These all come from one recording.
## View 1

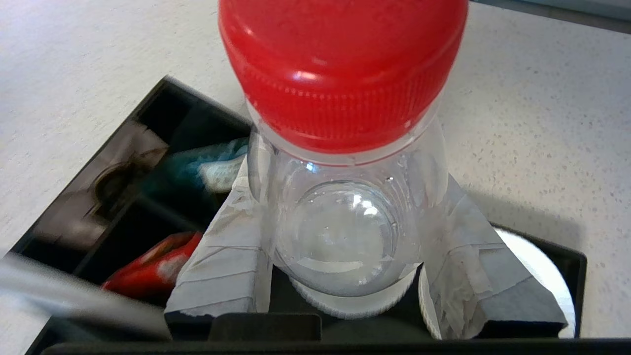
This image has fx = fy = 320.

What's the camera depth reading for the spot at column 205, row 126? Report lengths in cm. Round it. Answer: About 23 centimetres.
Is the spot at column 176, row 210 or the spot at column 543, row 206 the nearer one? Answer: The spot at column 176, row 210.
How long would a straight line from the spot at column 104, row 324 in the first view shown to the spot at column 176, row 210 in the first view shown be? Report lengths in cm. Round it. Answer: About 8 centimetres.
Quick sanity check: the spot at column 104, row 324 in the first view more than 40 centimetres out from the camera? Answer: No.
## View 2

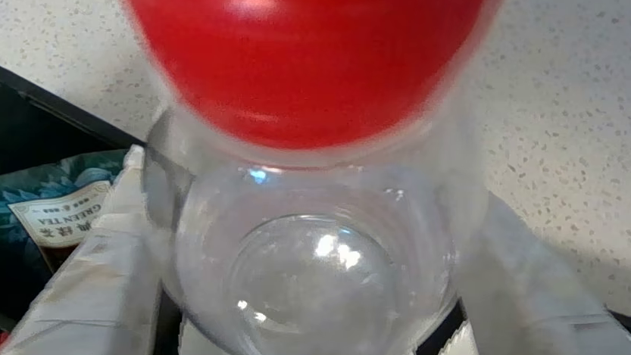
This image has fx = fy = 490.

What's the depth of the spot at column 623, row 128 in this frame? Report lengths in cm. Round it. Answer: About 28 centimetres.
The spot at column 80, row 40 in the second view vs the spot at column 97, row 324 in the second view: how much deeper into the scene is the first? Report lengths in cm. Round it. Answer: About 24 centimetres.
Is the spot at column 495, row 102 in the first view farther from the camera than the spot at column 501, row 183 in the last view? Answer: Yes.
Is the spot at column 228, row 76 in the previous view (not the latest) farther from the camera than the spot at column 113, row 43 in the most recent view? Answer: Yes.
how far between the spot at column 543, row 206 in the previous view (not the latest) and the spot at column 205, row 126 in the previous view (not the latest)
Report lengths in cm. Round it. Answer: About 28 centimetres.
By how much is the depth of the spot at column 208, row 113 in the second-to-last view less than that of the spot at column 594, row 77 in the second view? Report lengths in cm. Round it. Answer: 7 centimetres.
